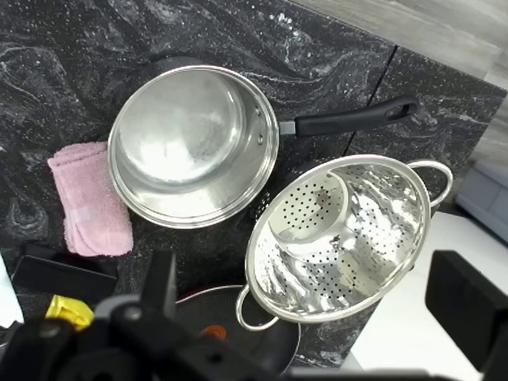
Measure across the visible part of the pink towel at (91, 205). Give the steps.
Real size ≈ 14.5 cm
Edge pixels: (77, 143), (103, 255)
Size in the image = sqrt((103 - 77)^2 + (255 - 143)^2) = 115 px
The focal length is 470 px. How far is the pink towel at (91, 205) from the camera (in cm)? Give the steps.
Depth = focal length * real size / size in the image = 470 * 14.5 / 115 = 59.3 cm
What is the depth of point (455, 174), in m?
0.725
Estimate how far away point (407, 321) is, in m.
1.044
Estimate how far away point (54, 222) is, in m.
0.580
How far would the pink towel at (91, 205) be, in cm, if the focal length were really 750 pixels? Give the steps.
Depth = focal length * real size / size in the image = 750 * 14.5 / 115 = 94.6 cm
